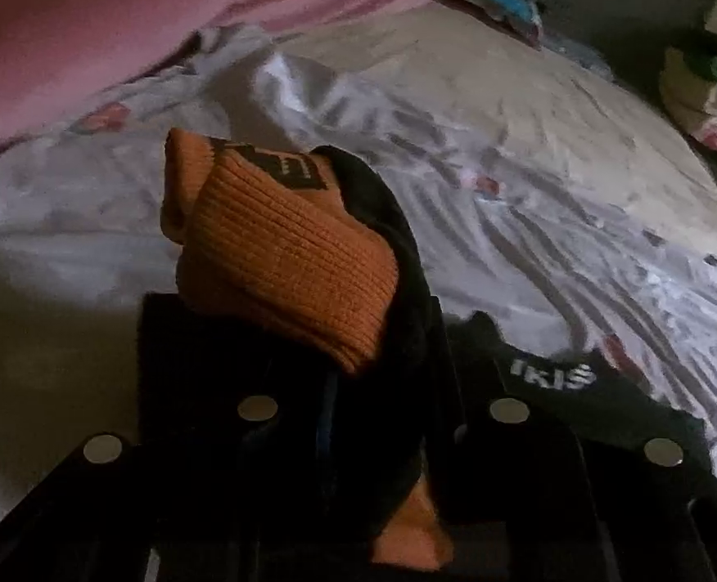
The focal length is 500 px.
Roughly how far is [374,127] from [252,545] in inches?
23.64

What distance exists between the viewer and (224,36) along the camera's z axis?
1.816 ft

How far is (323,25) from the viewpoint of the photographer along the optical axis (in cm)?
84.0

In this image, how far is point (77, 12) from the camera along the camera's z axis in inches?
14.89

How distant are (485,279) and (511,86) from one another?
744mm

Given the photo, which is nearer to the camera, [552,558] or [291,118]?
[552,558]

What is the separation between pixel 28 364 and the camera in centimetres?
25.8

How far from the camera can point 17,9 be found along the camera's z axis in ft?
1.125

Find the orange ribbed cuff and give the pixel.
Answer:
[283,261]

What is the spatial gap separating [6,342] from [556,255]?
1.784 ft

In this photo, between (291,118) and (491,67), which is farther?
(491,67)

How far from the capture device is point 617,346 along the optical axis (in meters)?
0.476

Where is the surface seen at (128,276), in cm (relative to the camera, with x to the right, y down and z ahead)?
(-15.8, -0.5, 32.4)

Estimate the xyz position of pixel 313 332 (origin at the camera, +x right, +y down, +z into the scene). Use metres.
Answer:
(-0.009, 0.009, 0.104)

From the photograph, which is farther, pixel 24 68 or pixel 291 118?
pixel 291 118

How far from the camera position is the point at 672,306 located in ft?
1.899

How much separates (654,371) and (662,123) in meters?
1.343

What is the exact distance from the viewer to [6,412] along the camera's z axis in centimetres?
23.3
